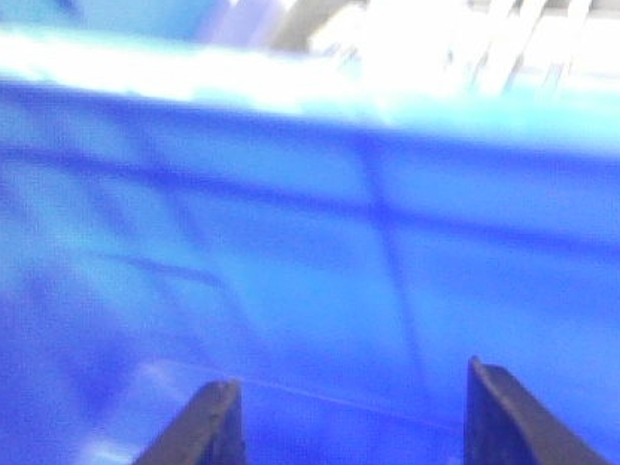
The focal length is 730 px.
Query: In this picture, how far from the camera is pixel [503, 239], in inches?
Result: Its depth is about 7.5 in.
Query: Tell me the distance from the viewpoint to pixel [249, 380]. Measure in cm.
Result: 31.8 cm, roughly.
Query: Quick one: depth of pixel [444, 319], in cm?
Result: Maybe 23.0 cm.
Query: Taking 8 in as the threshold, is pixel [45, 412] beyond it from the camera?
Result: Yes
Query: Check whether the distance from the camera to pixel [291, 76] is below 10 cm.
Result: No
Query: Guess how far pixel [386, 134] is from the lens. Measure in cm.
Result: Roughly 17.6 cm from the viewpoint.
